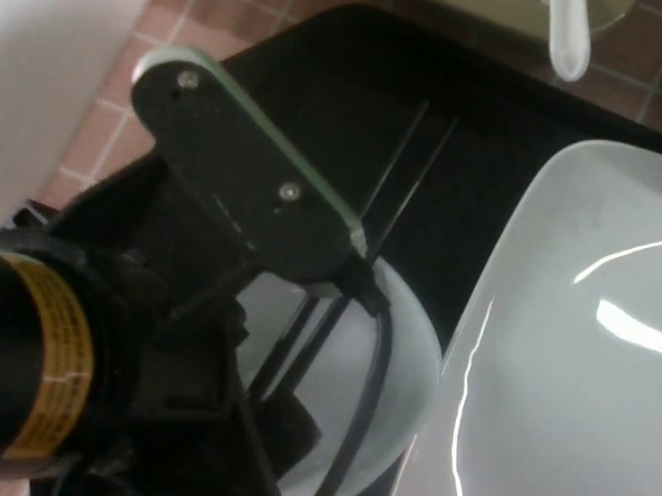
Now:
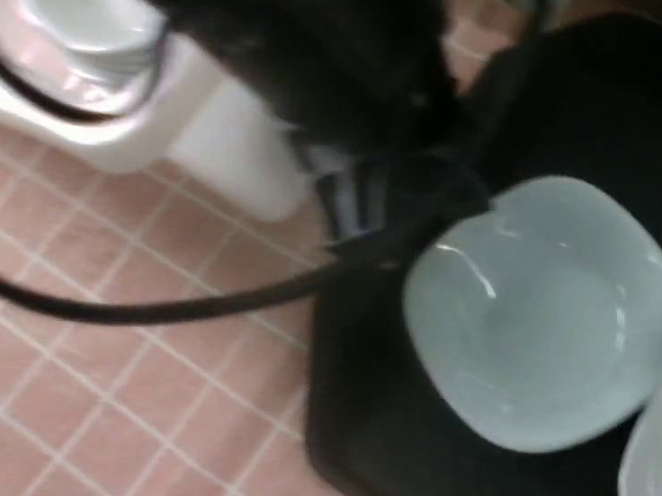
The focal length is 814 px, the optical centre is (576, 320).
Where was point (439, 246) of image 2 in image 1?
hidden
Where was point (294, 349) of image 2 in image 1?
hidden
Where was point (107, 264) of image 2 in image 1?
out of view
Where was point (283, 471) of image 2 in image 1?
out of view
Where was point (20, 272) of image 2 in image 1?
out of view
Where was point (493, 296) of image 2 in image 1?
hidden
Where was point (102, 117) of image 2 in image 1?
out of view
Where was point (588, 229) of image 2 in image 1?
hidden
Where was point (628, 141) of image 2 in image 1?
[369, 153]
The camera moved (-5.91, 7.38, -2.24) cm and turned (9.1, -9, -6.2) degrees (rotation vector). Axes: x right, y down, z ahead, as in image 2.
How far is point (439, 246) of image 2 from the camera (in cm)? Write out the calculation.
In image 1: hidden, so can't triangulate
Depth by eye ~ 42.2 cm
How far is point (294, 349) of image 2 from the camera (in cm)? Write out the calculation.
In image 1: hidden, so can't triangulate
Depth by eye ~ 43.0 cm
